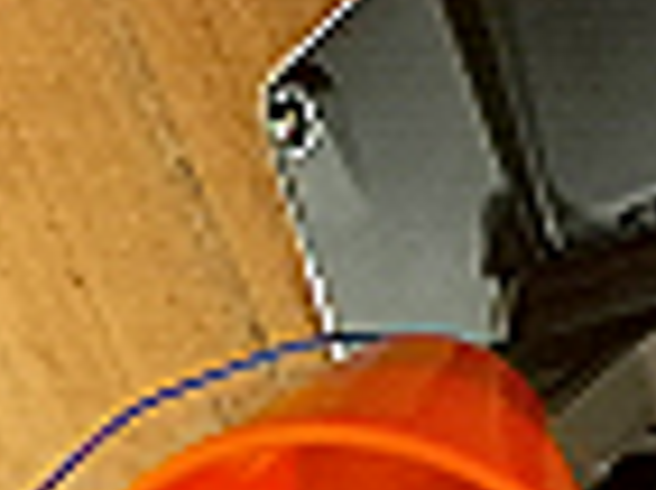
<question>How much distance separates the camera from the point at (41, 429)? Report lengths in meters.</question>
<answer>1.912 meters.</answer>
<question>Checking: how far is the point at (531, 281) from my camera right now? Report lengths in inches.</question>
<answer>19.0 inches.</answer>
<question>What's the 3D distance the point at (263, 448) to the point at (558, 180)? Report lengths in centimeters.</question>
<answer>45.6 centimeters.</answer>
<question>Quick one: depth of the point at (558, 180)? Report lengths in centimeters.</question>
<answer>56.1 centimeters.</answer>
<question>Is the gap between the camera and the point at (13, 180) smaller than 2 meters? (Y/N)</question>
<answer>Y.</answer>
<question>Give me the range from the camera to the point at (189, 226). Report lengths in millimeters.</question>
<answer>1321 millimeters.</answer>
